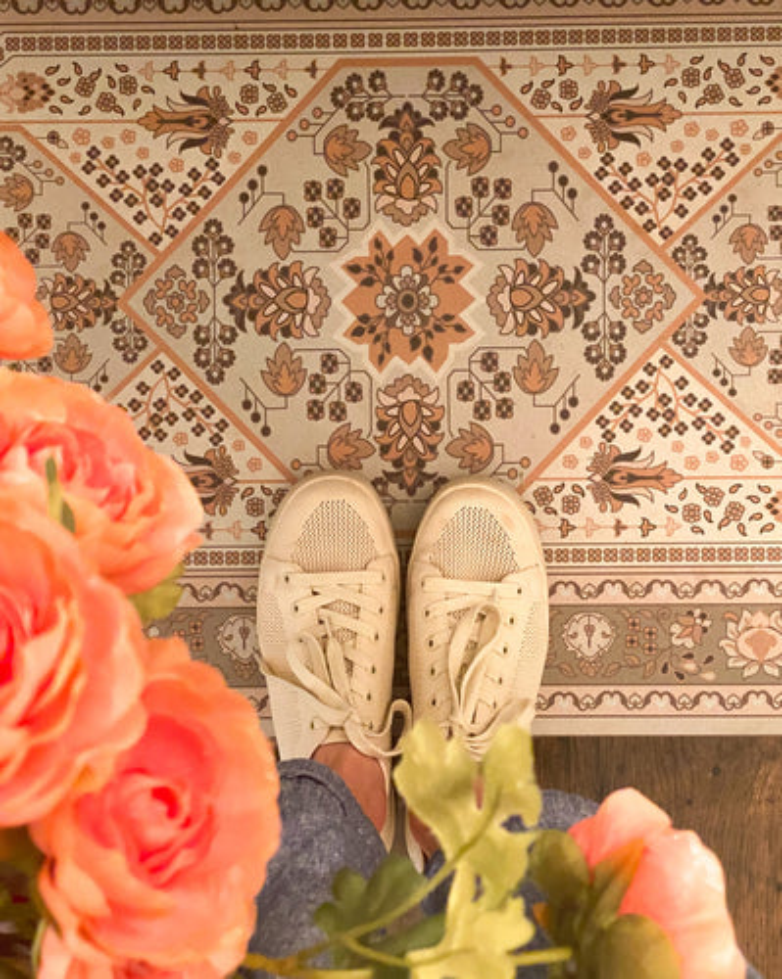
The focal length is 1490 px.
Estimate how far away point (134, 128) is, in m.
1.06
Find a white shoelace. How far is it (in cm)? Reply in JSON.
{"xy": [340, 652], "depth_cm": 106.6}
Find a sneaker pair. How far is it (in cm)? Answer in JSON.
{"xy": [363, 606], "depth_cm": 106.8}
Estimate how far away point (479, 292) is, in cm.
107.1
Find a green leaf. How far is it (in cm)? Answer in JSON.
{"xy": [457, 803], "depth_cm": 52.9}
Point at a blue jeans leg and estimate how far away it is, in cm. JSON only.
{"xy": [310, 856], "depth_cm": 80.4}
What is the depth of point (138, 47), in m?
1.05
